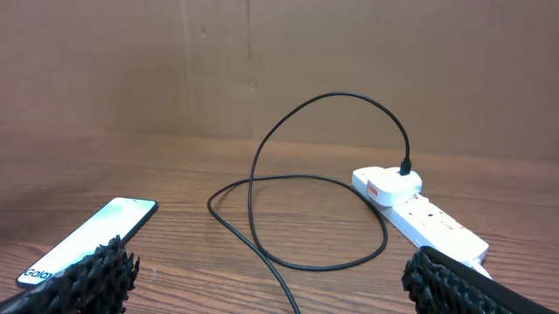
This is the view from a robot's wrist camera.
Query: distance from fingertips to the phone @ (87, 240) in centimetres?
Result: 35.2 cm
Query: How far ahead, along the approach direction, is the white plug @ (390, 184) from the gripper fingers in centimetres?
Result: 25.6 cm
Query: Give the lateral move that would center the gripper on the white plug @ (390, 184). (in centimetres)
Result: 14.9 cm right
